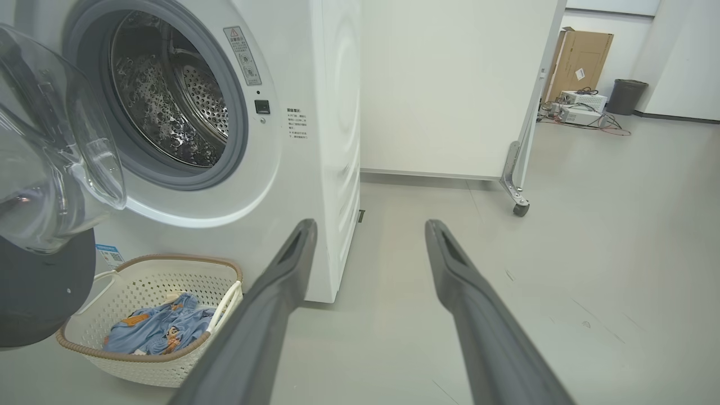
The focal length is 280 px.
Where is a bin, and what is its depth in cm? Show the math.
Pixel: (628, 89)
Edge pixels: (612, 93), (638, 101)
Size in the image = sqrt((638 - 612)^2 + (101 - 93)^2) = 27 px
Physical size: about 22.4 cm
Distance from the camera = focal length * physical size / size in the image = 280 * 22.4 / 27 = 232.3 cm
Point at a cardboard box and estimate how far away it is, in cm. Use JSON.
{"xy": [583, 46], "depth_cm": 239.4}
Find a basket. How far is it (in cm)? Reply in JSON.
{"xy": [151, 276], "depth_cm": 63.6}
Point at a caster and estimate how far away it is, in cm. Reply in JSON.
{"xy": [521, 208], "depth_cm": 104.2}
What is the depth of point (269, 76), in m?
0.412
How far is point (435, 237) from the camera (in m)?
0.109
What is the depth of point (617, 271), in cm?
80.4
